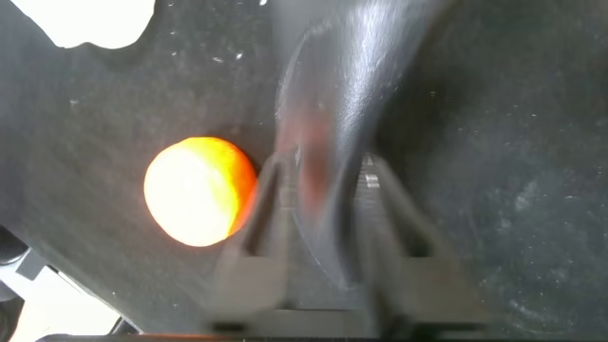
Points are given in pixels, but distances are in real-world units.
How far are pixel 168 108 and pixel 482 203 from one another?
0.226 metres

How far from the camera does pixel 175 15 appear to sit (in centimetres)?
20.6

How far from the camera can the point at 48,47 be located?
0.836ft

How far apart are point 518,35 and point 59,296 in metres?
0.595

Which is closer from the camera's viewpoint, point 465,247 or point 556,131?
point 556,131

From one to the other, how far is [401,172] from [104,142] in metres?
0.250

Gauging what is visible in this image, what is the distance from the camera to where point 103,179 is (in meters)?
0.289

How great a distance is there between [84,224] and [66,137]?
97 mm

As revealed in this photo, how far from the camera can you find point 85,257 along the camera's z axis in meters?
0.347

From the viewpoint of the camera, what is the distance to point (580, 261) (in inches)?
6.87

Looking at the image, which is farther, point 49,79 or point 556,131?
point 49,79

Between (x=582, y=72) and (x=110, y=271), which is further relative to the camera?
(x=110, y=271)

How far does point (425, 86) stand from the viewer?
0.170 metres

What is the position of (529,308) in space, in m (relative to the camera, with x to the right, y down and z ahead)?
(0.145, 0.086, 0.195)

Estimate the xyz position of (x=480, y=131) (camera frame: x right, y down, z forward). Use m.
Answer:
(0.098, -0.023, 0.168)

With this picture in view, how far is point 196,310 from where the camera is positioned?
0.312 m

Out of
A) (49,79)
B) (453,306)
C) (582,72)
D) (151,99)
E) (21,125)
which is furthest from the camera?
(21,125)

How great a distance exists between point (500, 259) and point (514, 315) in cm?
4.4

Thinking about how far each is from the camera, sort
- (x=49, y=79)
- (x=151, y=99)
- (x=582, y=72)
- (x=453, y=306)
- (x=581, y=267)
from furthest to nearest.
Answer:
(x=49, y=79) → (x=151, y=99) → (x=581, y=267) → (x=582, y=72) → (x=453, y=306)

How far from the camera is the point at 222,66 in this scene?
207mm

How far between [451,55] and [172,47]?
180 mm

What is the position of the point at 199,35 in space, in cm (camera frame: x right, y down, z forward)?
(-6.8, -9.3, 20.5)

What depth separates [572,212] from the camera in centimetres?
16.7
